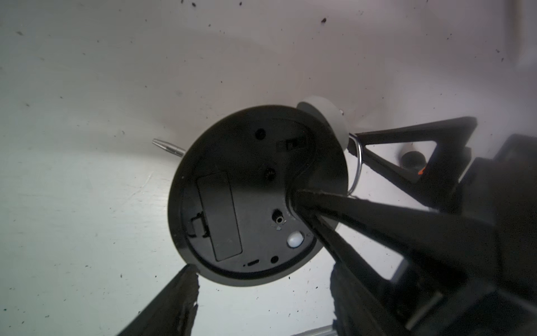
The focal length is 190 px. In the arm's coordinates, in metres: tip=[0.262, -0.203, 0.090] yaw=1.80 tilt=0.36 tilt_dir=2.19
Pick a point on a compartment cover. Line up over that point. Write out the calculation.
Compartment cover: pixel (219, 214)
Where the gripper would land: (251, 237)
Offset right in the image ≈ -0.018 m
Offset up in the image ≈ 0.020 m
Image right, in the arm's axes = (cos(yaw), sin(yaw)) = (cos(1.80), sin(1.80)) = (-0.227, 0.974)
Image up, in the arm's axes = (-sin(yaw), cos(yaw)) = (-0.974, -0.227)
Move = offset right · image right + offset up · image up = -0.018 · (-0.227, 0.974) + 0.020 · (-0.974, -0.227) = (-0.015, -0.022) m
Goal = tip + move = (0.262, -0.203) + (-0.015, -0.022) = (0.247, -0.225) m
Length of the move = √((-0.015)² + (-0.022)²) = 0.027 m
Lined up before moving (within 0.02 m)? 0.027 ≥ 0.02, so no
